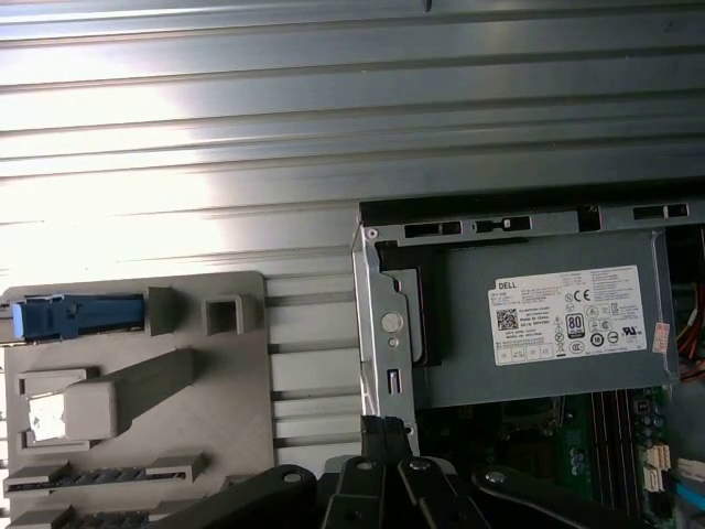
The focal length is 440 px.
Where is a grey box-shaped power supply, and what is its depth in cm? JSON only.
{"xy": [562, 320], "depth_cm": 21.6}
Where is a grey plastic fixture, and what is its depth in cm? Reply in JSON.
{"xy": [220, 408], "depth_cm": 36.2}
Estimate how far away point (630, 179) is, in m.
0.382
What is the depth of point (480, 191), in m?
0.378
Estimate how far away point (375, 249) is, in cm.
20.6
